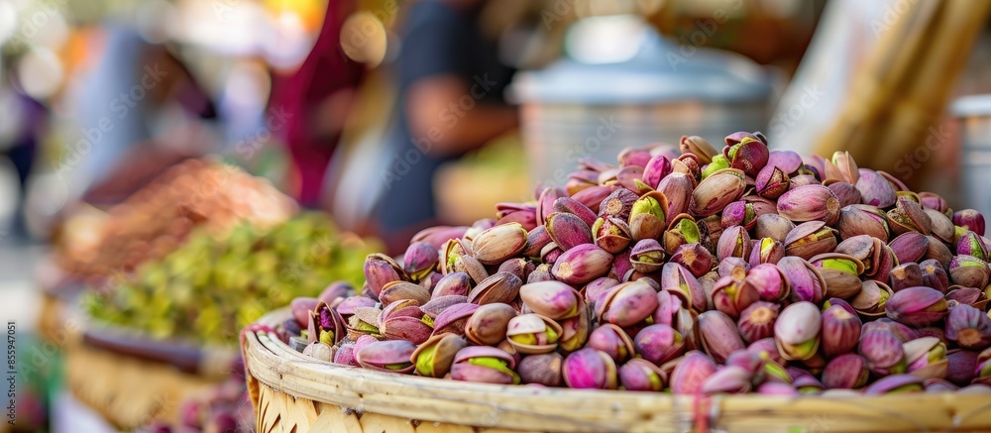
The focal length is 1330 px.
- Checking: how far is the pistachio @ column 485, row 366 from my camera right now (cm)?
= 44.3
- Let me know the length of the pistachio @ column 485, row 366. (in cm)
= 2.2
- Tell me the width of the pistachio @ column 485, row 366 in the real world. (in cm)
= 1.2
